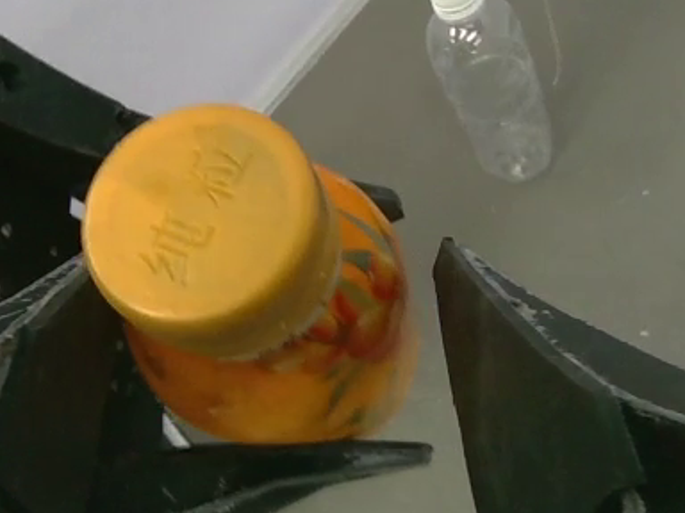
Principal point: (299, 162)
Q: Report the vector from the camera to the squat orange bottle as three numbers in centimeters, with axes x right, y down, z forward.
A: (-0.7, 1.6, 10.4)
